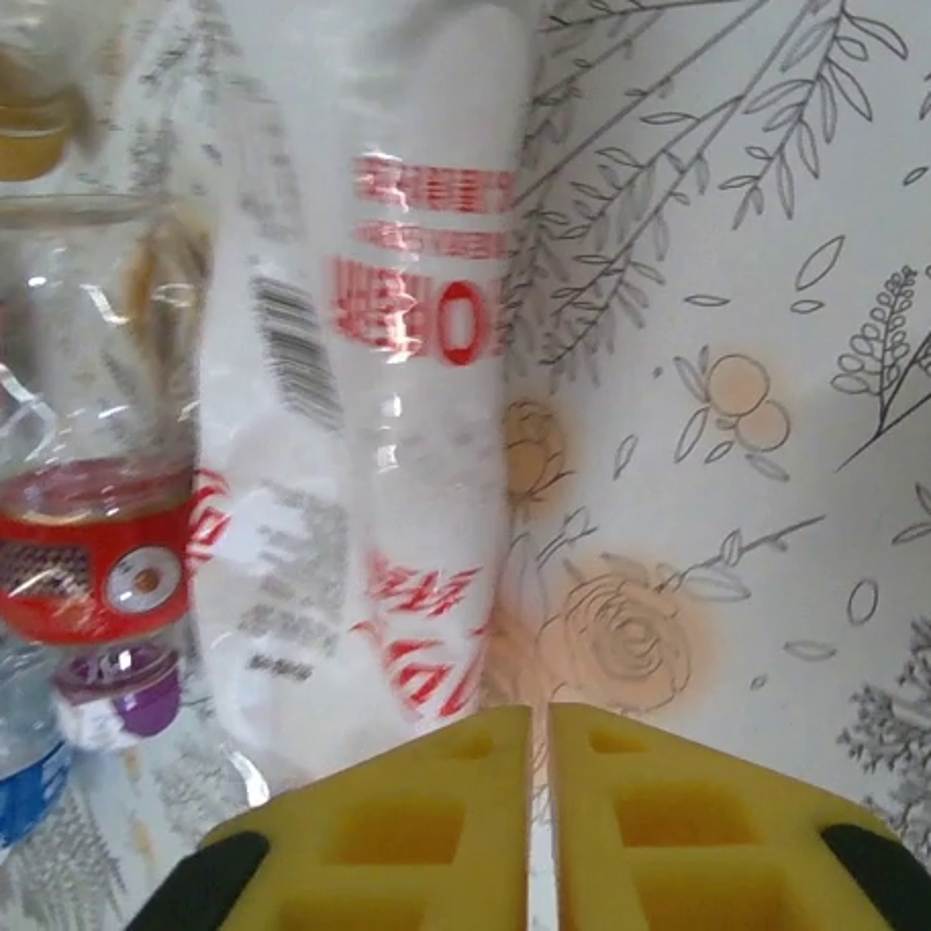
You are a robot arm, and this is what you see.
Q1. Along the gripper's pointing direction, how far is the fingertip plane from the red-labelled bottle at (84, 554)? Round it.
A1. Approx. 9 cm.

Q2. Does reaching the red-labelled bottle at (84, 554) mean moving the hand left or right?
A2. Left.

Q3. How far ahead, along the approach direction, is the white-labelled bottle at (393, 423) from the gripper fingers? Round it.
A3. Approx. 5 cm.

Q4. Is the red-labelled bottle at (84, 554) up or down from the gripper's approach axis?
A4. Down.

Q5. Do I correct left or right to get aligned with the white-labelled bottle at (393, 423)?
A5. Left.

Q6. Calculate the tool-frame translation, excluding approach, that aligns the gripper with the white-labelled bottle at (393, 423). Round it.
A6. 2 cm to the left and 2 cm up.

